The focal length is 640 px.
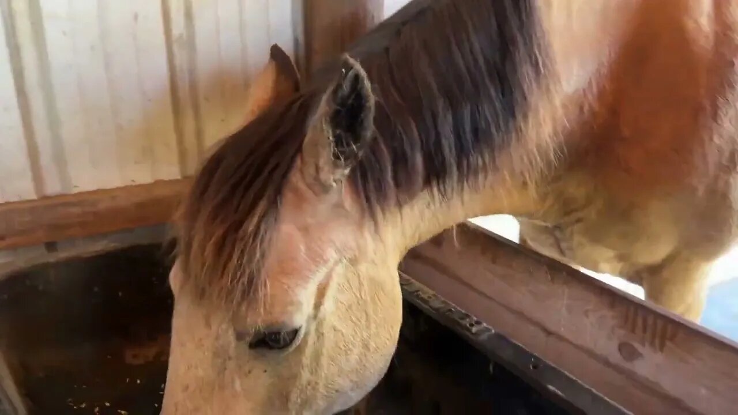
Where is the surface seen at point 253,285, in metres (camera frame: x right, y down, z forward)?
(-0.10, 0.07, 0.57)

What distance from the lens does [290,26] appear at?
1164 mm

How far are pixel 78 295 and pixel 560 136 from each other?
0.81 m

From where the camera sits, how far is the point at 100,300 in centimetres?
109

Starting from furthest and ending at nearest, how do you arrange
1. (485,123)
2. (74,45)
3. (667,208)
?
(74,45)
(667,208)
(485,123)

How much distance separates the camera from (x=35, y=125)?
3.42 feet

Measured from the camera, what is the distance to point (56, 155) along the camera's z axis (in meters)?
1.08

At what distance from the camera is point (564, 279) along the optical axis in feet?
3.11

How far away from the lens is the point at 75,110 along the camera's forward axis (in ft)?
3.48

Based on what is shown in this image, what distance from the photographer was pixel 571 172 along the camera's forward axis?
0.87m

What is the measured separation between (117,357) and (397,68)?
755 mm

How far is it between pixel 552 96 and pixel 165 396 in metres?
0.55

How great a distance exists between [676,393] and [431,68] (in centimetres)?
48

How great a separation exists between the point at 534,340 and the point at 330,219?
15.7 inches

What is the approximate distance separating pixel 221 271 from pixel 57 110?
25.2 inches

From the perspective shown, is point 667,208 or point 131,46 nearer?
point 667,208

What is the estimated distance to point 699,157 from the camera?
0.80 metres

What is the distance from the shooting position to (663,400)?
756 mm

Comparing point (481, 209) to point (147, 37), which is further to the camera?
point (147, 37)

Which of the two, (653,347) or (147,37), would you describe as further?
(147,37)

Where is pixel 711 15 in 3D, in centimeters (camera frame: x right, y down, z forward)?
(43, -24, 81)

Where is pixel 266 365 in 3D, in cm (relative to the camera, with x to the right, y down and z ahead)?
(-10, 15, 61)

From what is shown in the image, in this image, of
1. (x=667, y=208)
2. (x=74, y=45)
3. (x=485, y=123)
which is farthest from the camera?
(x=74, y=45)
